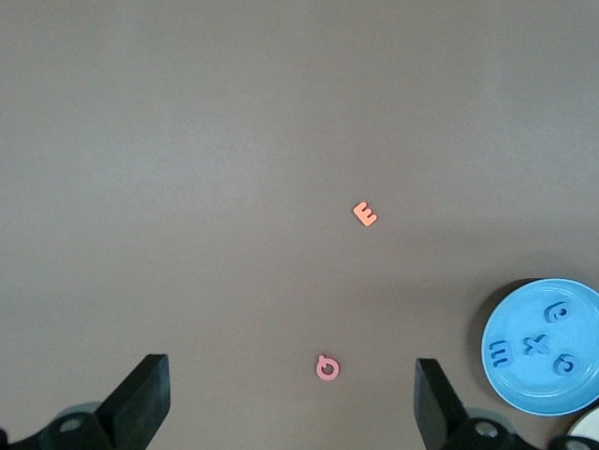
dist the surface at [255, 172] to the surface at [477, 302]:
37.2 cm
the surface at [321, 127]–the surface at [261, 313] distance:
28.3 cm
true distance the surface at [237, 355] to the surface at [276, 243]:
17.6 cm
